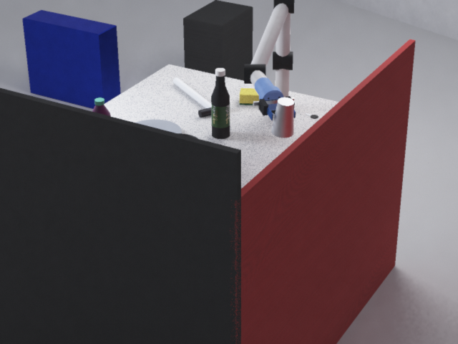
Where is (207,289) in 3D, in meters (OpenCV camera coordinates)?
(-0.053, 0.298, 2.493)

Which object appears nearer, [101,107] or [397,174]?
[101,107]

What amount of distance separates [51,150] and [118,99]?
946mm

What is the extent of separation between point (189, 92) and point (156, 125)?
0.877ft

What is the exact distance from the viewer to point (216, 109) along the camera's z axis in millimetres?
3161

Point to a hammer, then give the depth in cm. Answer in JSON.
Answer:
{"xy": [195, 97], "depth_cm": 345.2}

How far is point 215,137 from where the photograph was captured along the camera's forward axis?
10.540 ft

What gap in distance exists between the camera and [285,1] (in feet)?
10.55

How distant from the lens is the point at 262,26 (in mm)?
5862

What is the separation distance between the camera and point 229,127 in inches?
126.40

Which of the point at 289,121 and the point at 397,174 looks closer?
the point at 289,121

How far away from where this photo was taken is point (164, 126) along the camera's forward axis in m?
3.27

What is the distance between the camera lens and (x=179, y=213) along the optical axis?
7.977 feet

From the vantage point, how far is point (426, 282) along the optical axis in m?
3.55

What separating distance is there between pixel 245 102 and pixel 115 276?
1.01 metres

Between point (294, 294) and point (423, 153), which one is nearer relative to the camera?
point (294, 294)

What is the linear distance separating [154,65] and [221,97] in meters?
2.26

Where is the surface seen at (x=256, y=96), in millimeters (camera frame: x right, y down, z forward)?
(95, -262, 3417)
